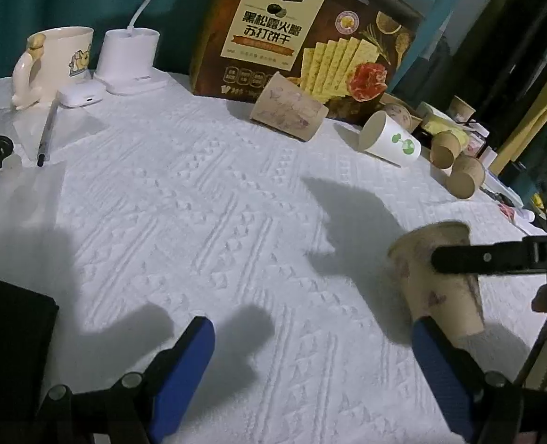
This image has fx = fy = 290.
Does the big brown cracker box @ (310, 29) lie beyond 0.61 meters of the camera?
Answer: No.
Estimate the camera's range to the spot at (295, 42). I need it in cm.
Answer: 35.9 centimeters.
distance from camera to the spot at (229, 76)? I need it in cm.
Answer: 37.2 centimeters.
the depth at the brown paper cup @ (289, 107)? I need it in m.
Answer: 0.333 meters.
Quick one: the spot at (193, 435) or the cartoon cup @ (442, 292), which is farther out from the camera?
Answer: The cartoon cup @ (442, 292).
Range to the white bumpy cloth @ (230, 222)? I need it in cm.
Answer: 22.2 centimeters.
